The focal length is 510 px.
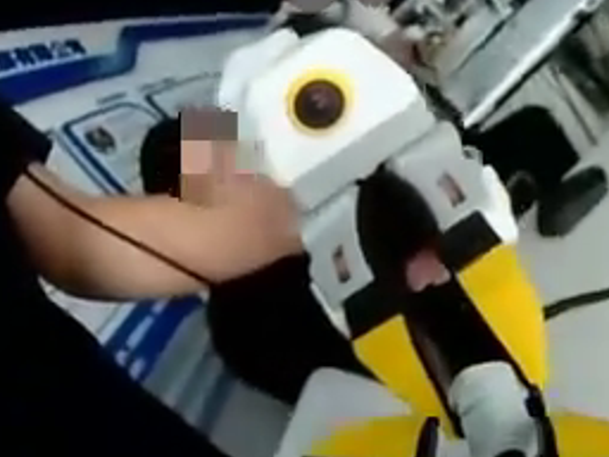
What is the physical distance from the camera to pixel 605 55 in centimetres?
214.9

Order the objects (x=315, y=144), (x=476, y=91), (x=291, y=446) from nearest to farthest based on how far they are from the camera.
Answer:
(x=315, y=144) < (x=291, y=446) < (x=476, y=91)

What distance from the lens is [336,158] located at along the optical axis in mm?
215

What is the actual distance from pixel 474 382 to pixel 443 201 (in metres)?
0.078

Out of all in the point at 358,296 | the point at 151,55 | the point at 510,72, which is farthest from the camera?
the point at 151,55

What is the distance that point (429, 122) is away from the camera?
213 mm

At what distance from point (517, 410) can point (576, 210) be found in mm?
421

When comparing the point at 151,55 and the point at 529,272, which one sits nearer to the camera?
the point at 529,272

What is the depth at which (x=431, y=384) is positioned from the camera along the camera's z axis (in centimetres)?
14.6

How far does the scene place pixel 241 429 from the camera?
158.2 cm

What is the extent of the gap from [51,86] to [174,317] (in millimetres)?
1175

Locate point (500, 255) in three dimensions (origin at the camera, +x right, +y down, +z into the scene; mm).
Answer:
(63, 10, 154)

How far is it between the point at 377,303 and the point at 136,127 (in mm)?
2283

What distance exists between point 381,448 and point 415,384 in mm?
60

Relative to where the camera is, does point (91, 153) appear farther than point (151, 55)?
No

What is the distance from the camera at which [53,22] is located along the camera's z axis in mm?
2301

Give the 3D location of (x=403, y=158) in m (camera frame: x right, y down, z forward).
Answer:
(0.043, -0.031, 0.217)

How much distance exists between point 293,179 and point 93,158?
1.973 meters

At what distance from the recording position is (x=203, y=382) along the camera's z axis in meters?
1.642

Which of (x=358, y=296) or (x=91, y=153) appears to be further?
(x=91, y=153)

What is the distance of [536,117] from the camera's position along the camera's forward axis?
4.948ft

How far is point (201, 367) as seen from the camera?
5.477 ft

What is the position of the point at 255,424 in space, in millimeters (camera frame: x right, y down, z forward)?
(-199, 652, 1614)
